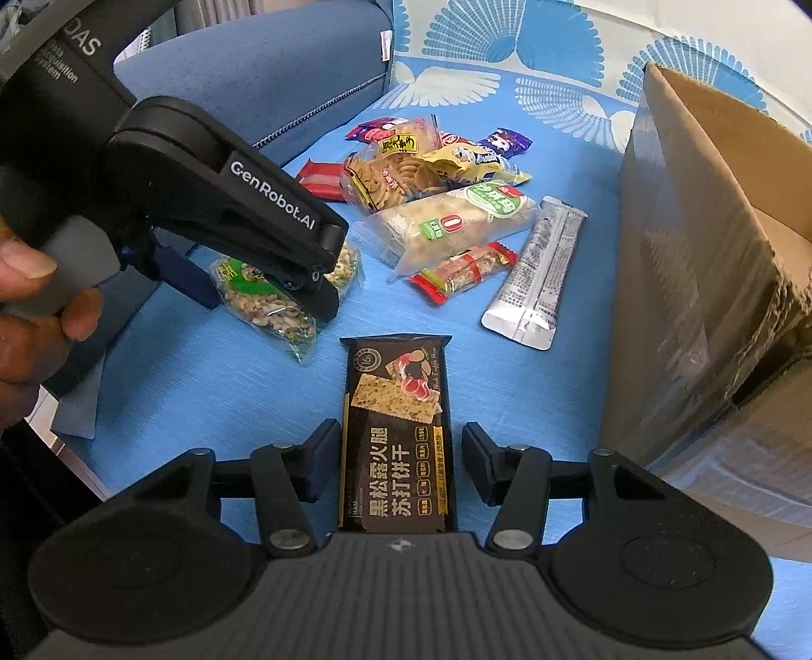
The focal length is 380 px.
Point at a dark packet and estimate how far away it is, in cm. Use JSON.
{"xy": [396, 487], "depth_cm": 12.1}
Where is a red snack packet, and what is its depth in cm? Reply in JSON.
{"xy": [317, 177], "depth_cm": 28.9}
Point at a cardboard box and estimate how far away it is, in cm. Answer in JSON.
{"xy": [709, 395], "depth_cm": 7.2}
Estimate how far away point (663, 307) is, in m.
0.118
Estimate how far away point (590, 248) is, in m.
0.255
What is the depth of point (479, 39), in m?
0.428
